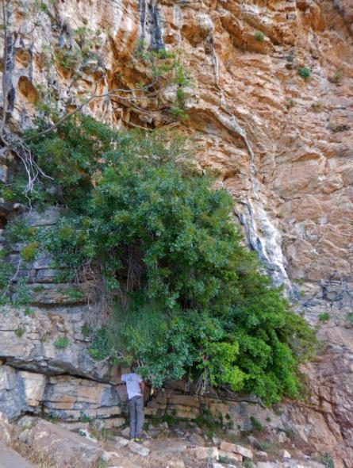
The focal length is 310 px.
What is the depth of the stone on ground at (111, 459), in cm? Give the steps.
Endpoints: (100, 458), (119, 458)
Physical size ~ 21.7 cm
Size in the image = 119 - 100 = 19 px
Distance from the camera = focal length * physical size / size in the image = 310 * 21.7 / 19 = 354.1 cm
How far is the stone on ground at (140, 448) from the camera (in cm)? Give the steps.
Endpoints: (127, 443), (149, 453)
Physical size ~ 34.8 cm
Size in the image = sqrt((149 - 127)**2 + (453 - 443)**2) = 24 px
Distance from the camera = focal length * physical size / size in the image = 310 * 34.8 / 24 = 449.5 cm
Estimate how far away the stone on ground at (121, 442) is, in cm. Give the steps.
Endpoints: (114, 439), (128, 439)
Physical size ~ 22.8 cm
Size in the image = 128 - 114 = 14 px
Distance from the camera = focal length * physical size / size in the image = 310 * 22.8 / 14 = 504.9 cm
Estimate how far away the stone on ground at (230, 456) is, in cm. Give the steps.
Endpoints: (218, 454), (242, 457)
Physical size ~ 38.6 cm
Size in the image = sqrt((242 - 218)**2 + (457 - 454)**2) = 24 px
Distance from the camera = focal length * physical size / size in the image = 310 * 38.6 / 24 = 498.6 cm
